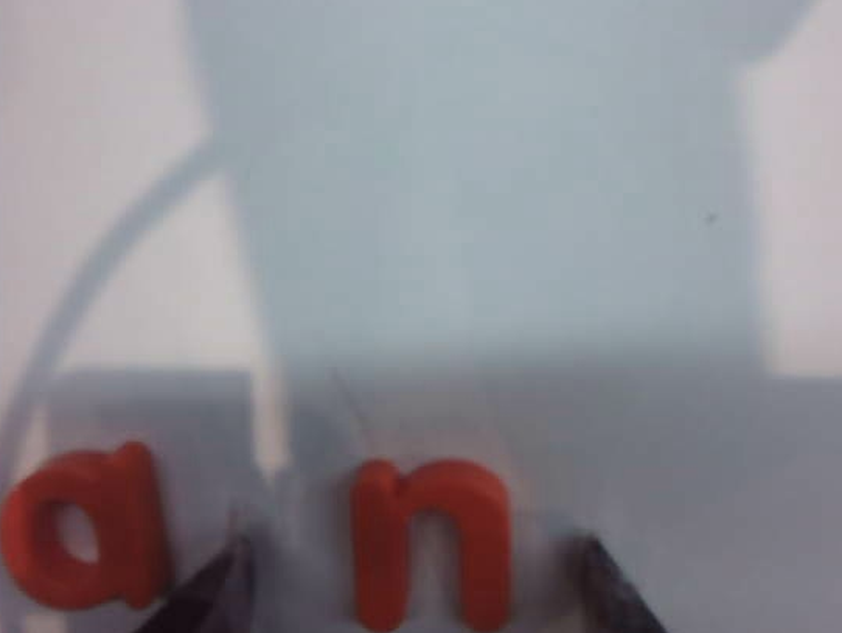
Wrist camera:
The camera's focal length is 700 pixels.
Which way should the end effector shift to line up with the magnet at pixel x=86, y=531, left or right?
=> Left.
